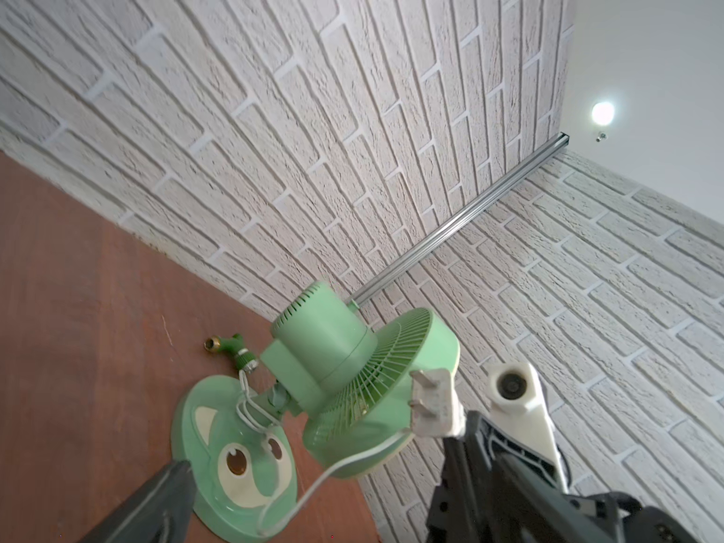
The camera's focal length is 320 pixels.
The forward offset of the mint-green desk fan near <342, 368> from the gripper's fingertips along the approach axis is 22 centimetres.
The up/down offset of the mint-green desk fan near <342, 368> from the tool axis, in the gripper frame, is 15 centimetres down.
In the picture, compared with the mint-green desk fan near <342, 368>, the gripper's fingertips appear lower.
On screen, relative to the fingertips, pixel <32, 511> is lower.
